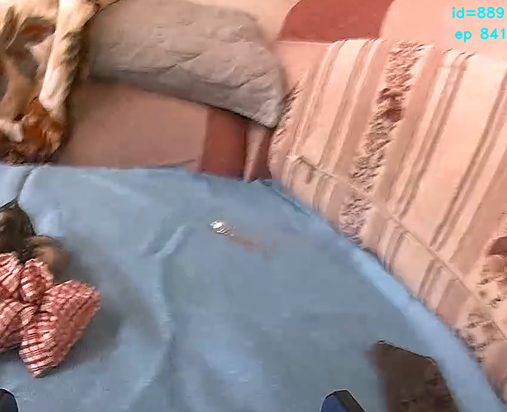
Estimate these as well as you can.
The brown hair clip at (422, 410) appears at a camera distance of twenty-three centimetres.
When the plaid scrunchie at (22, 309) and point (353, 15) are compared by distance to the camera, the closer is the plaid scrunchie at (22, 309).
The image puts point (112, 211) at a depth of forty centimetres.
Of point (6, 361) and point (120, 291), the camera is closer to point (6, 361).
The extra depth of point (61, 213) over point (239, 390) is sixteen centimetres.
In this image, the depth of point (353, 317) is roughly thirty-five centimetres.
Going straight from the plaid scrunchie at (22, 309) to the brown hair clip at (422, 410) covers twenty-nine centimetres.
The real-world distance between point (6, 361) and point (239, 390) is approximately fifteen centimetres.
